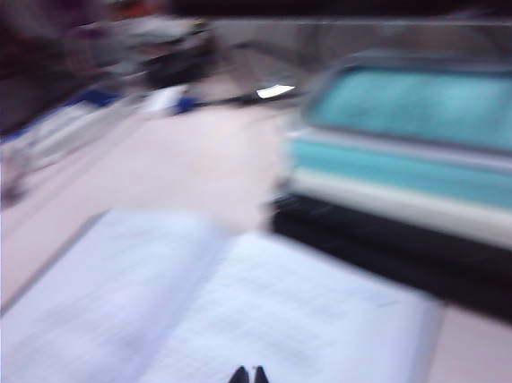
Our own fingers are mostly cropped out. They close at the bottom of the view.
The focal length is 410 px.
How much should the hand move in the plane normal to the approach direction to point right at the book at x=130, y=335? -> Shift 0.131 m to the left and 0.187 m down.
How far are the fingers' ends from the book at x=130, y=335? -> I'd put it at 0.289 m.
